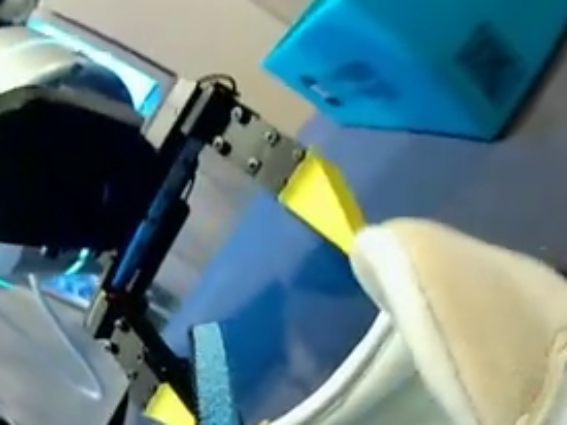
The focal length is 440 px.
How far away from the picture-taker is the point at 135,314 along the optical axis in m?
0.192

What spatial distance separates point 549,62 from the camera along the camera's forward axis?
0.268 meters

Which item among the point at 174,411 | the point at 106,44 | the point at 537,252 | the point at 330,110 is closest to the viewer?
the point at 174,411

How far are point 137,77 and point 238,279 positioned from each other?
4.449 feet

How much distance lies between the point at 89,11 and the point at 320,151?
1.576 meters

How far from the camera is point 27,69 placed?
22.7 centimetres

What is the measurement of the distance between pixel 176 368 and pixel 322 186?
0.330ft

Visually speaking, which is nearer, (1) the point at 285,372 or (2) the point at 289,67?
(1) the point at 285,372

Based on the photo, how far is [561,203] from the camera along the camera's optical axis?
196 millimetres

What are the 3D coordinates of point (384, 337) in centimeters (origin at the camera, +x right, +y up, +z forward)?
(2.8, -3.3, 11.5)

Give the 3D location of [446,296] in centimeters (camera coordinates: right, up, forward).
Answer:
(2.6, -1.2, 6.5)

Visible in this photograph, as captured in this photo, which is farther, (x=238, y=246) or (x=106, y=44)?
(x=106, y=44)

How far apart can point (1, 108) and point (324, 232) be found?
12.9cm

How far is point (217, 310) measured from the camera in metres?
0.624

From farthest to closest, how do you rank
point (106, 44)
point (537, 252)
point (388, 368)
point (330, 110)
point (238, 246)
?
point (106, 44) > point (238, 246) > point (330, 110) > point (537, 252) > point (388, 368)

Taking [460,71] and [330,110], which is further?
[330,110]

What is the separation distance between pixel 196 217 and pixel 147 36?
872 mm

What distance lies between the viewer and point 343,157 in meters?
0.529

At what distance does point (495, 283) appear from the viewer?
6.5 cm

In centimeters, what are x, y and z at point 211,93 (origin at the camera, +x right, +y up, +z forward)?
(-2.7, 4.8, 16.7)

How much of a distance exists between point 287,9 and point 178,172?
2163mm

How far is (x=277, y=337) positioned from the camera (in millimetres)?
389

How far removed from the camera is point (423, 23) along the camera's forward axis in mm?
251
